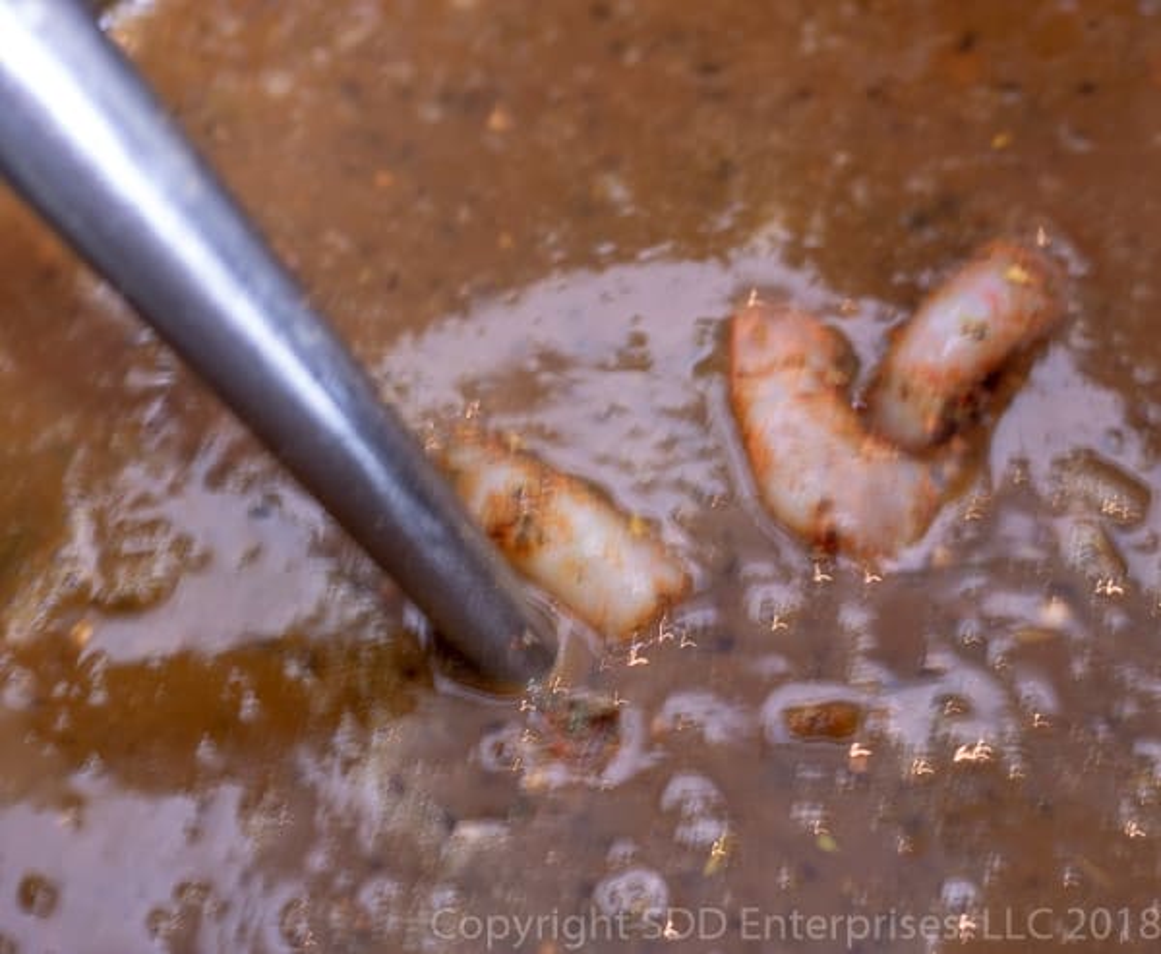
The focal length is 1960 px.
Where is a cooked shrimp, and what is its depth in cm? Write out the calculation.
Position in the image: (821, 438)
Opposite edges: (738, 314), (894, 550)
Apparent size = sqrt((894 - 738)**2 + (550 - 314)**2) = 283 px
Real size ~ 3.3 cm
Depth = focal length * real size / apparent size = 1960 * 3.3 / 283 = 22.9 cm
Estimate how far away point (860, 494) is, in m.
0.227
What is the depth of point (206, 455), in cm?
24.6
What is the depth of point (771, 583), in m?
0.230
